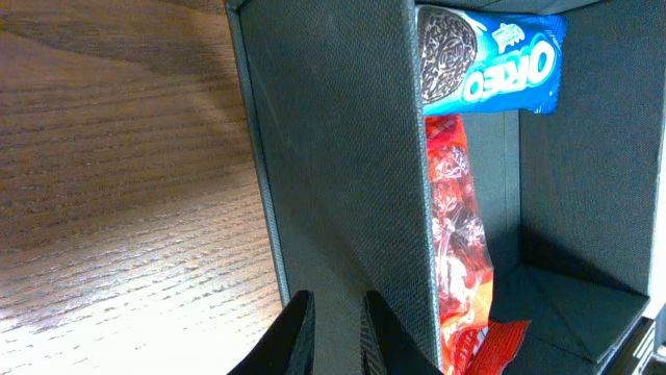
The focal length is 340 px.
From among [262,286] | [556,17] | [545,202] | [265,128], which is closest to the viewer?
[265,128]

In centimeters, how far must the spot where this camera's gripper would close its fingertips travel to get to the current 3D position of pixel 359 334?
1.3

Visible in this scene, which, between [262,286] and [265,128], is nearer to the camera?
[265,128]

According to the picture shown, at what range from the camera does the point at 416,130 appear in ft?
0.22

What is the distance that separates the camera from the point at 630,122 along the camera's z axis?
19.1 centimetres

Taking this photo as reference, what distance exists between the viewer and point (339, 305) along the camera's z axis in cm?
10.5

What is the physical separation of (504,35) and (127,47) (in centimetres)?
15.4

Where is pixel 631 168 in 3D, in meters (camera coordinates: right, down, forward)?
(0.173, -0.012, 0.196)

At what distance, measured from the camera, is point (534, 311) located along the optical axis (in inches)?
8.53

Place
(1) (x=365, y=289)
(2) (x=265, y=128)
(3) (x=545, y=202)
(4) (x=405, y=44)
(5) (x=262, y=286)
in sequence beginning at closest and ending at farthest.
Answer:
(4) (x=405, y=44) < (1) (x=365, y=289) < (2) (x=265, y=128) < (5) (x=262, y=286) < (3) (x=545, y=202)

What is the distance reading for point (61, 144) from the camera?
0.10 m

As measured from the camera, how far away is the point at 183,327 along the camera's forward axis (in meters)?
0.13

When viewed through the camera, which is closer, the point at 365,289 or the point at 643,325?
the point at 365,289

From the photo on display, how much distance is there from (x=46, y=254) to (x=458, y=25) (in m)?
0.16

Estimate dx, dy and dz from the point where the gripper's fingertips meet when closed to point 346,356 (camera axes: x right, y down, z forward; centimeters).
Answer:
(0.4, 2.2, 1.6)

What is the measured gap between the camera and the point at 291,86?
9.8 centimetres

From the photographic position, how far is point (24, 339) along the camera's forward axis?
0.327 feet

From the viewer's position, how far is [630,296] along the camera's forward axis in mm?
211

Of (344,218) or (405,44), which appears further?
(344,218)

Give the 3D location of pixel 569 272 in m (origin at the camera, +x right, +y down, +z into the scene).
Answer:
(0.167, 0.060, 0.238)

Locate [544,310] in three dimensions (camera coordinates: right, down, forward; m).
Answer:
(0.135, 0.079, 0.215)

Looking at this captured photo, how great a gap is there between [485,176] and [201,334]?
0.19 meters

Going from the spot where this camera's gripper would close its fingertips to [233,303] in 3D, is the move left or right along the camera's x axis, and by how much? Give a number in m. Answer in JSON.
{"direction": "left", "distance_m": 0.040}

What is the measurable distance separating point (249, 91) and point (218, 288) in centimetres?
7.7

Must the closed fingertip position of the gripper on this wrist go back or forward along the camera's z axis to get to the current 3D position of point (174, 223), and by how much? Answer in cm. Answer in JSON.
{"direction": "forward", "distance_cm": 2.5}

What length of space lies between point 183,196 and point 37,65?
0.06 meters

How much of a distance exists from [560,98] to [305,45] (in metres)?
0.20
